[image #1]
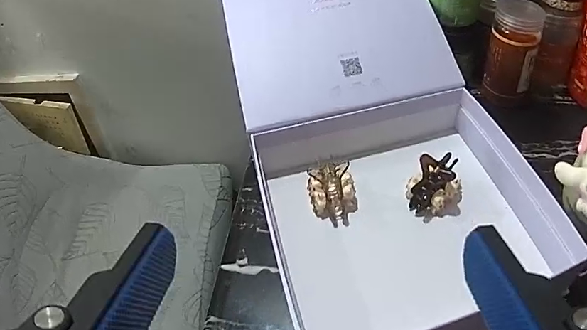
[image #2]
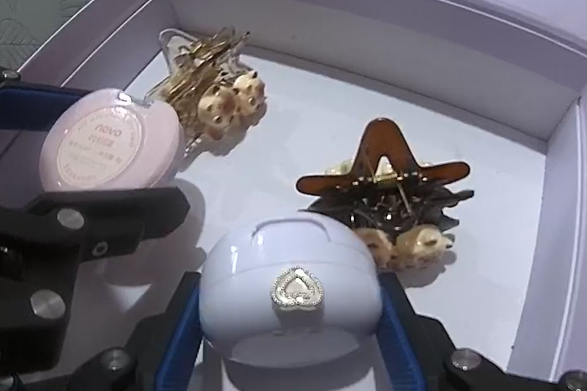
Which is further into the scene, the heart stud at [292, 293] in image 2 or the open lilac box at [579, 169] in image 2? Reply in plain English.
Of the heart stud at [292, 293] in image 2 and the open lilac box at [579, 169] in image 2, the camera is farther from the open lilac box.
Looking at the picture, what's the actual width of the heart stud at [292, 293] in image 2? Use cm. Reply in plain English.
A gripper closing on the heart stud at [292, 293] in image 2 needs an opening of about 1 cm.
